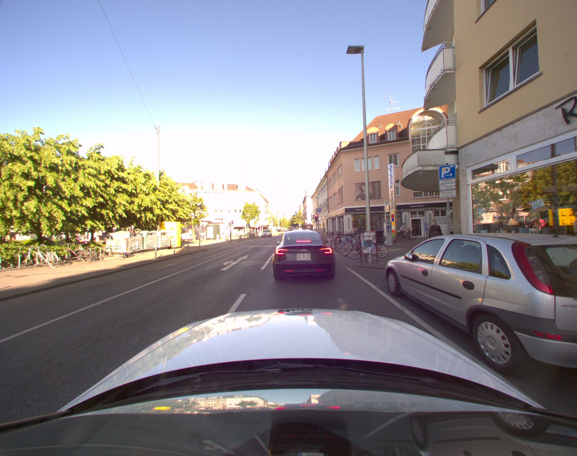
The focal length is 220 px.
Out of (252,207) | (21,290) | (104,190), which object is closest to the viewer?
(21,290)

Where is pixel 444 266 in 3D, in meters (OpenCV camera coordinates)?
(2.21, 0.57, 3.13)

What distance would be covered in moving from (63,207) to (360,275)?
1553 centimetres

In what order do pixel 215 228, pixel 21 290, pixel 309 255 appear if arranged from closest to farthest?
pixel 309 255
pixel 21 290
pixel 215 228

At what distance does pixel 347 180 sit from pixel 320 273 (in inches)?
921

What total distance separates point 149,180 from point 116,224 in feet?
18.1

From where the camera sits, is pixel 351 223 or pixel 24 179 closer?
pixel 24 179

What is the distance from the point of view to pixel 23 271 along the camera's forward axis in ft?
30.4

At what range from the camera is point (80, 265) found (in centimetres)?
1080

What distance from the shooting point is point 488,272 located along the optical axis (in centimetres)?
242

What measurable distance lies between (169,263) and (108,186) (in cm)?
739

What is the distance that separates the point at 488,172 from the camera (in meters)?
8.24

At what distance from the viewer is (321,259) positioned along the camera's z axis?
19.1 feet

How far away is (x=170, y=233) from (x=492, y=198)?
2175 cm

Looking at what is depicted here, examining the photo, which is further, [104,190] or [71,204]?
[104,190]

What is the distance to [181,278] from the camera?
23.1 feet

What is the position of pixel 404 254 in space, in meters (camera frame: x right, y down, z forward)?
(2.15, 0.53, 4.15)

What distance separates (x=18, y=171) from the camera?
938 cm

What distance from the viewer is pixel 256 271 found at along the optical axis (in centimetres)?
768

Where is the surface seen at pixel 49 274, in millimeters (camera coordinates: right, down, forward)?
(-9802, 1899, 8698)

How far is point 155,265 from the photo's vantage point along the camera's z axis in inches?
434

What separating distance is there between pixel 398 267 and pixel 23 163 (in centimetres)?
1599

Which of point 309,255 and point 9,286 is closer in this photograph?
point 309,255
